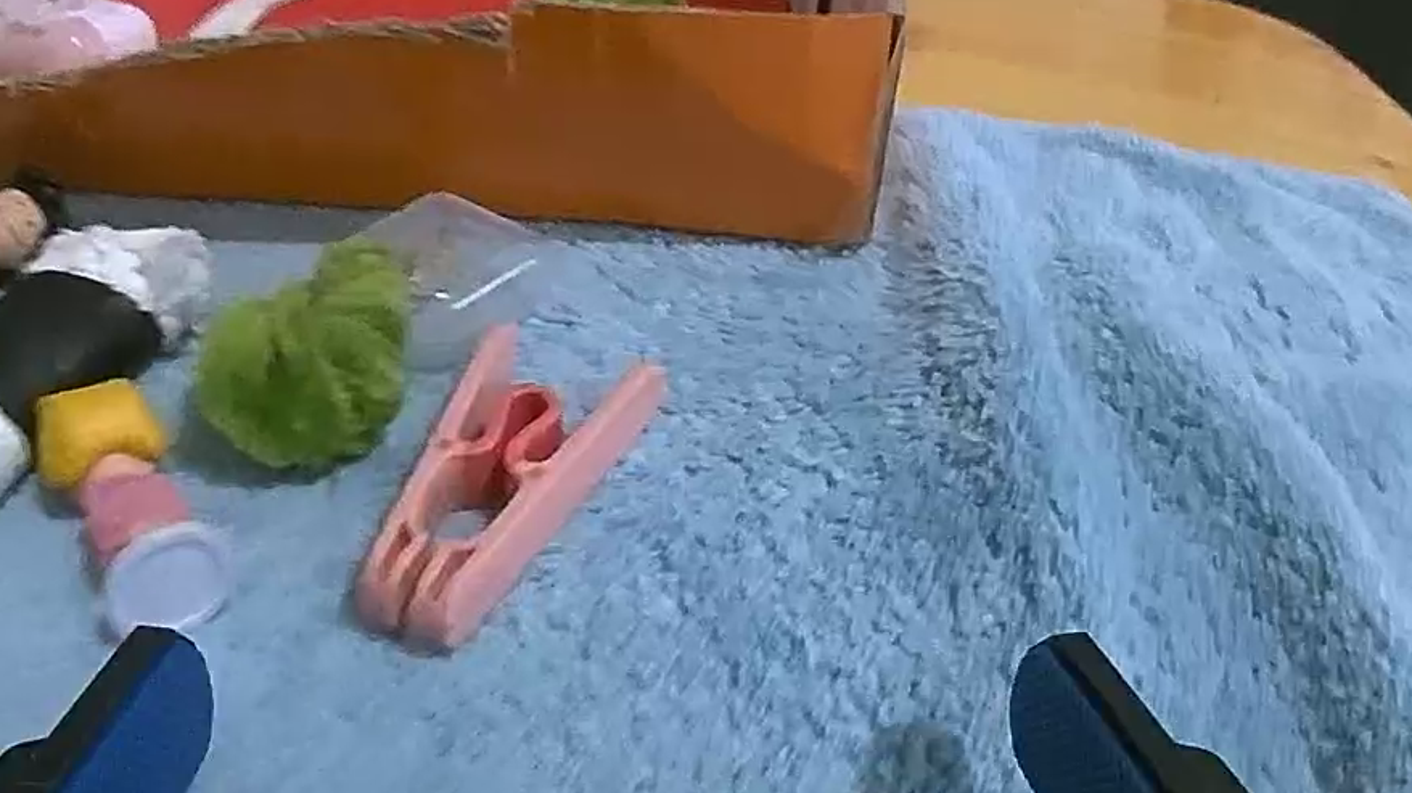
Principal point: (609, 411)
Please state where the green leafy toy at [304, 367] is relative to the camera as three numbers (x, y, z) in inches, using axes x right, y down, z forward.

[-1.8, 0.1, 5.8]

Tell me the coordinates of the pink clothespin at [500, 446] in the camera's frame of reference, where the axes are x right, y down, z forward, in inches.

[-0.6, 0.5, 5.9]

